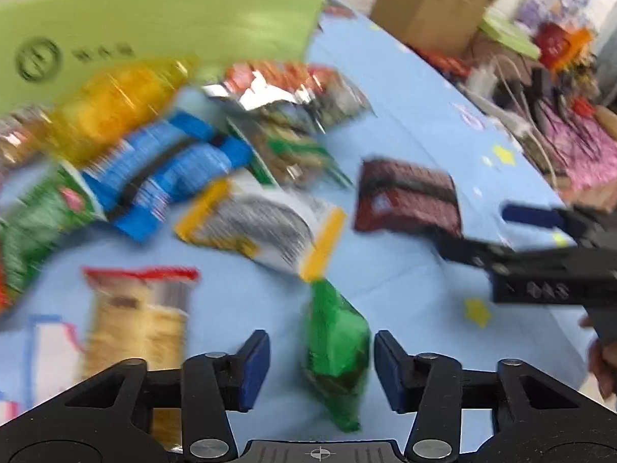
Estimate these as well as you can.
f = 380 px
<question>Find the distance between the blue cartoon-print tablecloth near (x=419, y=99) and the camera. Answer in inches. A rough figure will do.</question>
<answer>17 in</answer>
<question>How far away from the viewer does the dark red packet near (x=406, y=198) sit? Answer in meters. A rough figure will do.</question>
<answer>0.25 m</answer>
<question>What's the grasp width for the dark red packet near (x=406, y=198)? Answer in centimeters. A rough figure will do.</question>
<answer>7 cm</answer>
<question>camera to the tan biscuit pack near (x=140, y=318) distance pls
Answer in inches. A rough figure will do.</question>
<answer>6 in</answer>
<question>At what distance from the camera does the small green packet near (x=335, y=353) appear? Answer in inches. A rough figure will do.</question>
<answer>6 in</answer>
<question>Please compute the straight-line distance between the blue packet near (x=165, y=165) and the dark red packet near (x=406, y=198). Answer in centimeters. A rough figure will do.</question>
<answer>15 cm</answer>
